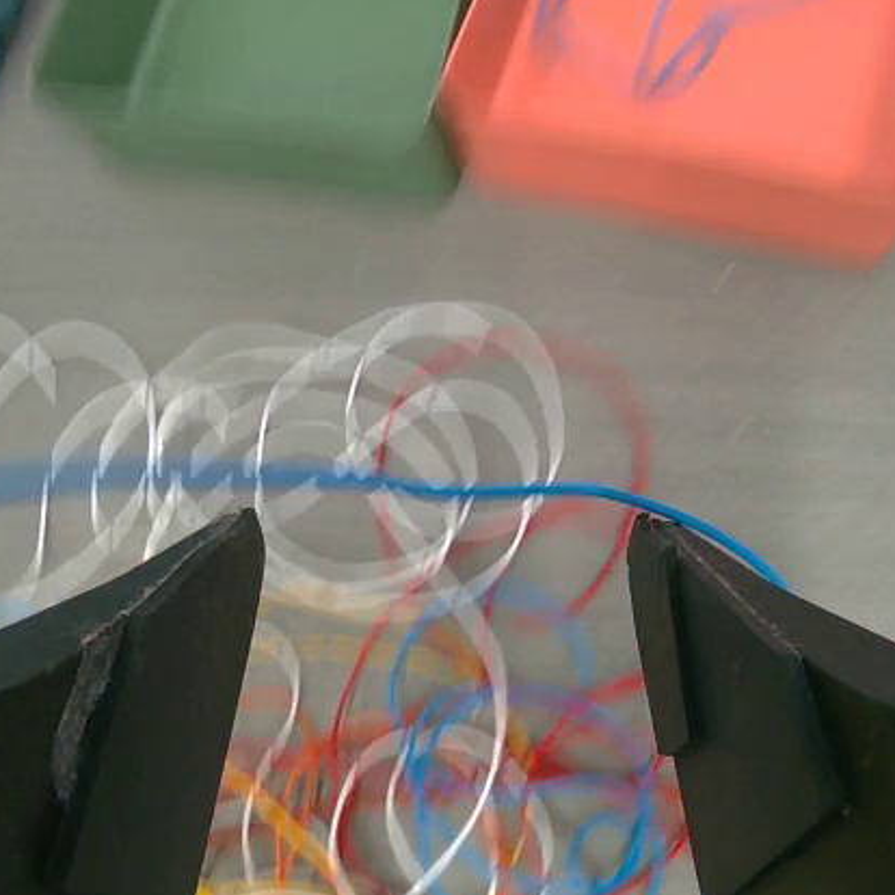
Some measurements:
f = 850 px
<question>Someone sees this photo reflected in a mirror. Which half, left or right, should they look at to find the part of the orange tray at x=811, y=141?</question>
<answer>Left</answer>
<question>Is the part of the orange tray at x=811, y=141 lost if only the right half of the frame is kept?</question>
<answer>No</answer>
